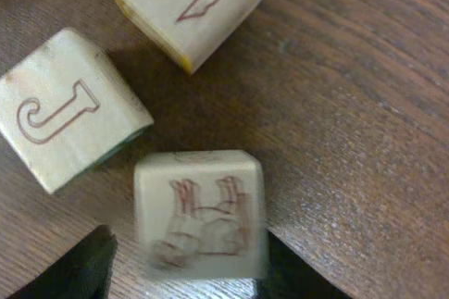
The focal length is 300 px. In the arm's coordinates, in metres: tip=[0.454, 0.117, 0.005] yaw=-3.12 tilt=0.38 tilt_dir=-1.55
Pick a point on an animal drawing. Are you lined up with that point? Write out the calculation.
Animal drawing: pixel (202, 211)
Going straight down, the gripper lands at: (180, 241)
Offset right in the picture ≈ 0.005 m
Offset up in the picture ≈ 0.016 m
Picture right, in the arm's axes = (cos(yaw), sin(yaw)) = (cos(-3.12), sin(-3.12)) = (-1.000, -0.022)
Picture up, in the arm's axes = (-sin(yaw), cos(yaw)) = (0.022, -1.000)
Move = offset right × picture right + offset up × picture up = 0.005 × (-1.000, -0.022) + 0.016 × (0.022, -1.000) = (-0.005, -0.016) m
New position = tip + move = (0.454, 0.117) + (-0.005, -0.016) = (0.449, 0.101) m
Length of the move = √((-0.005)² + (-0.016)²) = 0.017 m
Lined up (within 0.02 m)? 0.017 < 0.02, so yes
